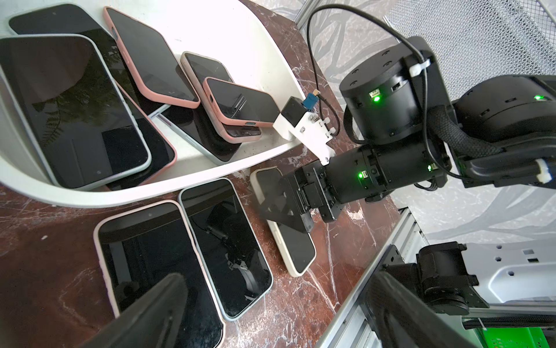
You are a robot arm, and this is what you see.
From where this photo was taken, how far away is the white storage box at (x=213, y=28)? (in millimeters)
approx. 360 millimeters
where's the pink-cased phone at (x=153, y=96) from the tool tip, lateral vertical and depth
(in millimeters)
138 millimeters to the left; 61 millimeters up; 170 millimeters forward
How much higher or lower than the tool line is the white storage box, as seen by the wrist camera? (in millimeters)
149 millimeters up
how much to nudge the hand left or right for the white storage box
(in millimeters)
117 millimeters to the left
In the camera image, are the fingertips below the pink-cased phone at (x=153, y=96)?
yes
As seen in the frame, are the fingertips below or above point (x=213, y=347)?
above
